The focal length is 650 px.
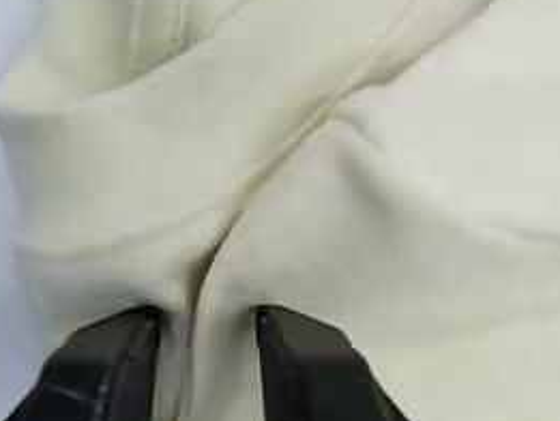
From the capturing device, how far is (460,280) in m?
0.096

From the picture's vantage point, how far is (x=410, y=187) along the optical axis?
9.0 cm

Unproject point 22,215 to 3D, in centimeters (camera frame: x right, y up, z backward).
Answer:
(-3.6, -0.1, -8.9)

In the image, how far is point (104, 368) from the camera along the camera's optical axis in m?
0.072

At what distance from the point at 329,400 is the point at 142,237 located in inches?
1.41

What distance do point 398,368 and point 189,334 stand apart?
3.3cm

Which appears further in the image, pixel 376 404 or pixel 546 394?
pixel 546 394

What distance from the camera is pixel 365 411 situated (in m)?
0.067

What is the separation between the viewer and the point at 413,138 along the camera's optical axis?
3.63 inches

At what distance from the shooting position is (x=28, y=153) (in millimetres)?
89

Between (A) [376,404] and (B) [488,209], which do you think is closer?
(A) [376,404]

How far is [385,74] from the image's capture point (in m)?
0.098

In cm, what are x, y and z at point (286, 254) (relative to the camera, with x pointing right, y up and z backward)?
(0.1, -0.6, -9.2)

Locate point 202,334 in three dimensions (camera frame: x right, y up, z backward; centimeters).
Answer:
(-1.1, -1.8, -9.1)

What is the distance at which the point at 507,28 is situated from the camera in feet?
0.323

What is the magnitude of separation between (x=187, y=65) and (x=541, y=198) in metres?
0.053

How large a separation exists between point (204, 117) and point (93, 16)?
22 millimetres

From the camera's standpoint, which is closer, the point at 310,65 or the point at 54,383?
the point at 54,383

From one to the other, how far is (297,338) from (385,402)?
15mm

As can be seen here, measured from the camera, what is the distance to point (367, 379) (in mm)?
73
